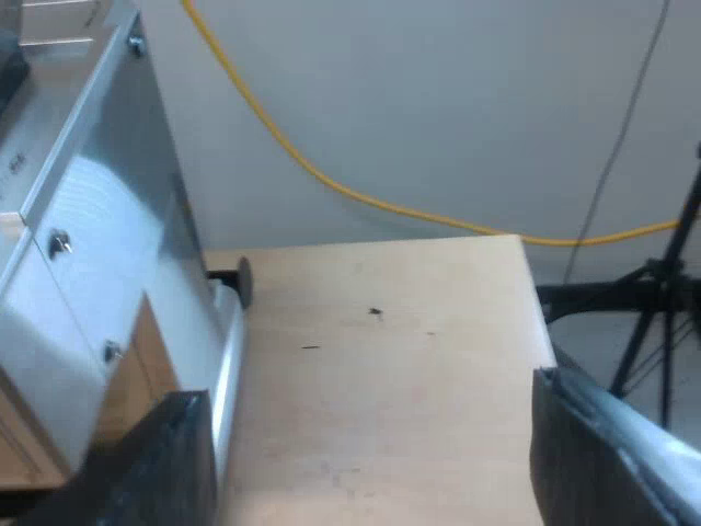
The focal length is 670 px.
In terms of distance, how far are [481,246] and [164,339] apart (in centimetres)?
41.1

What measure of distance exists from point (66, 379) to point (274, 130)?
0.826m

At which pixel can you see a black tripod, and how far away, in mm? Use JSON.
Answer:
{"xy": [657, 285], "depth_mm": 1163}

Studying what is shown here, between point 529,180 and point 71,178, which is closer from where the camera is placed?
point 71,178

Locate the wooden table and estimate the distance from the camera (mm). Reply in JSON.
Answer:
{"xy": [383, 362], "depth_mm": 615}

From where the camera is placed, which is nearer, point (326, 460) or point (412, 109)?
point (326, 460)

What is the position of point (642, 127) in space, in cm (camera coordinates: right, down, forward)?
(44.2, -23.2, 105.9)

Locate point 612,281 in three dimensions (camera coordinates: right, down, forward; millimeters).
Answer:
(490, 11, 1307)

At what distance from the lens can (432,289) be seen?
2.224ft

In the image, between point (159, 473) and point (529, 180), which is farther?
point (529, 180)

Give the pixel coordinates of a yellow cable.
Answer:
(329, 181)

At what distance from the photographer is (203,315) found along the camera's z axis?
490 mm

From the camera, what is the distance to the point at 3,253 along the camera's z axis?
249 mm

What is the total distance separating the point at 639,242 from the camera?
48.59 inches

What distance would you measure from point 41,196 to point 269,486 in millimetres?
334

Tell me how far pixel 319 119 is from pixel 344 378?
0.567m

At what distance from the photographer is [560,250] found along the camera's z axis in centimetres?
125.0

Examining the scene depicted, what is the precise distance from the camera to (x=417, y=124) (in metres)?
1.059

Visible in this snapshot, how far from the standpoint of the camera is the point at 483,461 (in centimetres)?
54.2

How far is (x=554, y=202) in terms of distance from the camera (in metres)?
1.167
